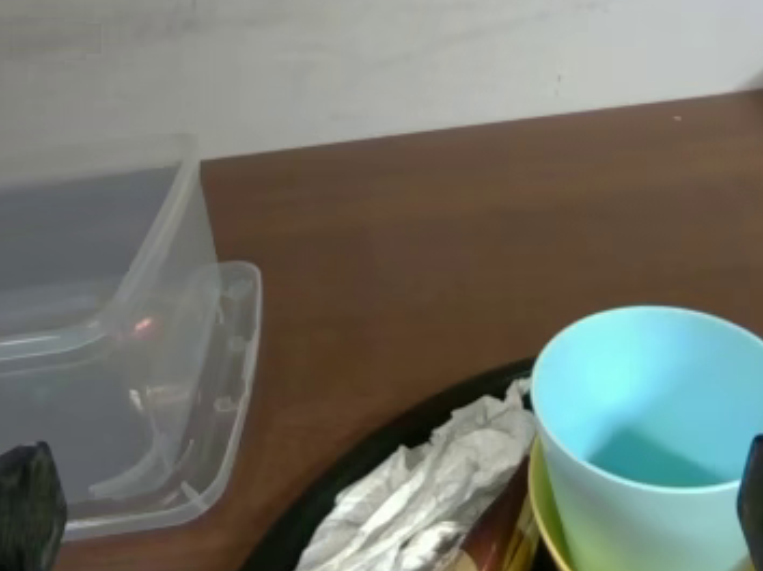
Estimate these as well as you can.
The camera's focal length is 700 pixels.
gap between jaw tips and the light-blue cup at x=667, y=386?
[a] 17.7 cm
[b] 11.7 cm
a
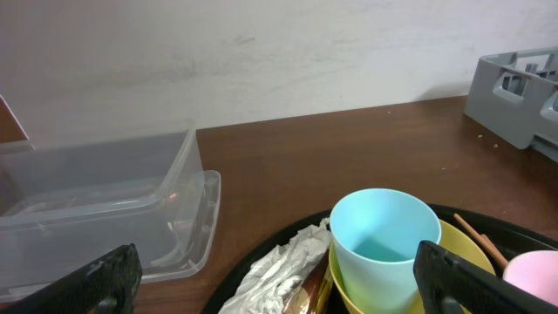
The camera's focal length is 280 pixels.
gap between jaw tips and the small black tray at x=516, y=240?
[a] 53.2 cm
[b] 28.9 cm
b
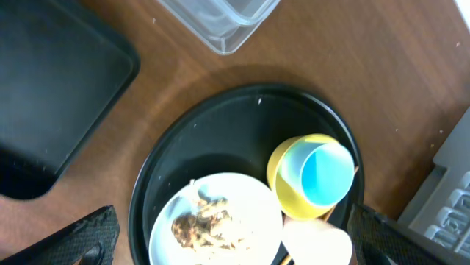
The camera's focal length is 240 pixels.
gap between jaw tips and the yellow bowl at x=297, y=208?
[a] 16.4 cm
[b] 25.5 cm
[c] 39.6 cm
b
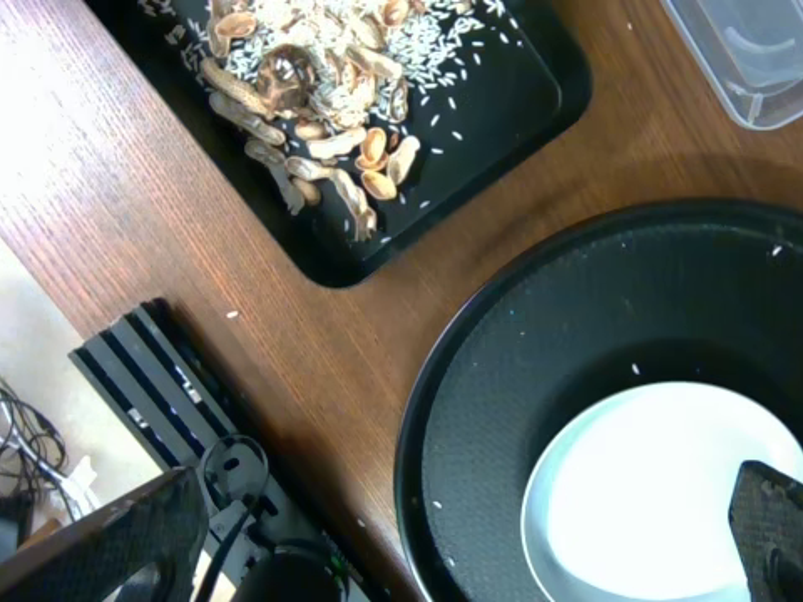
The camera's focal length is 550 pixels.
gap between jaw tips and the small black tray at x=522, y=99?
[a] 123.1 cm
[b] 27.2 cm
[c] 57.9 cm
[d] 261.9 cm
b
